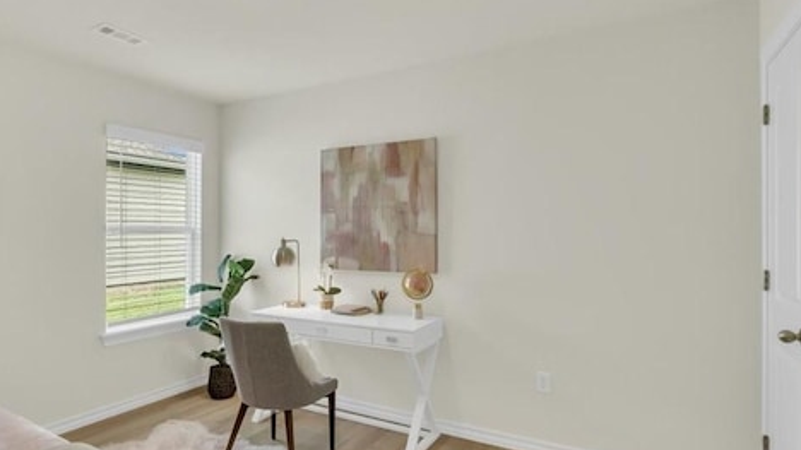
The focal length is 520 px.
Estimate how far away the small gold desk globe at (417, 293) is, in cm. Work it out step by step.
Edges: (417, 268), (417, 319)
Actual span ≈ 32.4 cm
Span in the image = 319 − 268 = 51 px
Distance from the camera = focal length × actual span / span in the image = 520 × 32.4 / 51 = 330.4 cm
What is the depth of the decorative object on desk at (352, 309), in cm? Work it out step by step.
Edges: (331, 309), (373, 311)
Actual span ≈ 28.6 cm
Span in the image = √((373 − 331)² + (311 − 309)²) = 42 px
Distance from the camera = focal length × actual span / span in the image = 520 × 28.6 / 42 = 354.1 cm
